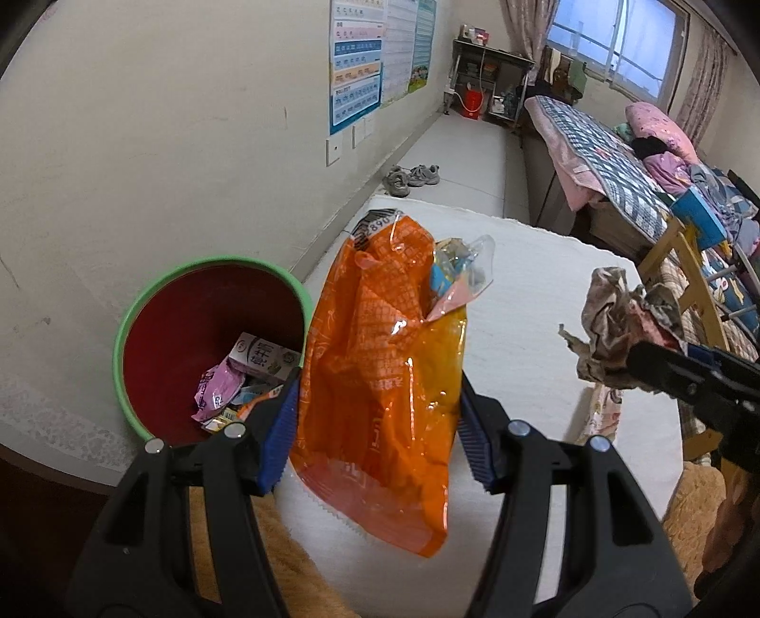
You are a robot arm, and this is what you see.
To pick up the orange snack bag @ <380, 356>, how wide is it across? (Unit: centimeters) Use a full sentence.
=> The span of the orange snack bag @ <380, 356> from edge to edge is 5.5 cm.
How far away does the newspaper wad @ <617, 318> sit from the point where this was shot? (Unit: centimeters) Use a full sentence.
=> The depth of the newspaper wad @ <617, 318> is 11.3 cm.
